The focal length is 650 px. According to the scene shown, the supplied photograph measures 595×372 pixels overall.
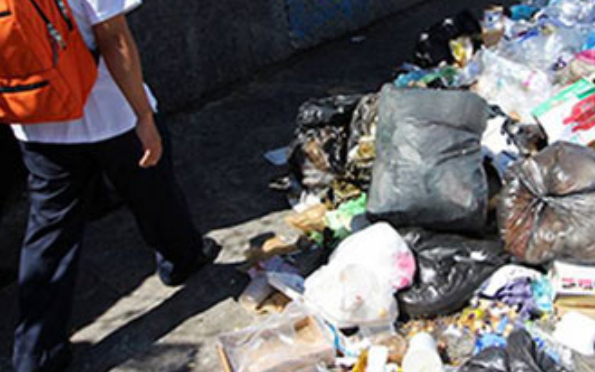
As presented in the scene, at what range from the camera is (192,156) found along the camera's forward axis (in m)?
4.40

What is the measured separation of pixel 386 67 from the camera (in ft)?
19.3

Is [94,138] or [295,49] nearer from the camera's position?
[94,138]

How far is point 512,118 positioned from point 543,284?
173 cm

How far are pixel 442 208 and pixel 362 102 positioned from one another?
1.07 metres

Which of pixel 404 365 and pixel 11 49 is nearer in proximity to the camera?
pixel 11 49

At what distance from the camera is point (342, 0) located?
682 cm

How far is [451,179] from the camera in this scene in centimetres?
282

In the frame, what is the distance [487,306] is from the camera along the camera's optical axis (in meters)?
2.69

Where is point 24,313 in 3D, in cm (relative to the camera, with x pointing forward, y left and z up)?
(256, 97, -46)

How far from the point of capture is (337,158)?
363 cm

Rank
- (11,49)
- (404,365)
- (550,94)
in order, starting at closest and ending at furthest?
(11,49), (404,365), (550,94)

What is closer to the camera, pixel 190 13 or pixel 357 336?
pixel 357 336

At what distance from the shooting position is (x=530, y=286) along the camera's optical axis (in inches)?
106

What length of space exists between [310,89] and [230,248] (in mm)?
2362

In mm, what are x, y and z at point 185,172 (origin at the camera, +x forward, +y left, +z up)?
(4198, 679, 91)

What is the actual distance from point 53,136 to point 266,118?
2.63 metres

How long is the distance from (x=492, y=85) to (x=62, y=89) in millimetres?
3131

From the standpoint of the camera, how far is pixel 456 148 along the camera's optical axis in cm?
291

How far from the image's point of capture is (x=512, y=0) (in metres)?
8.29

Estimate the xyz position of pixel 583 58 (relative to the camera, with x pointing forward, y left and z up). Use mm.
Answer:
(4583, -2160, 965)

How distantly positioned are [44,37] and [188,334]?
53.0 inches

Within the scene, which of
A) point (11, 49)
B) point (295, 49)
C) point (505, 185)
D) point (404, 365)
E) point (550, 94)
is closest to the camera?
point (11, 49)
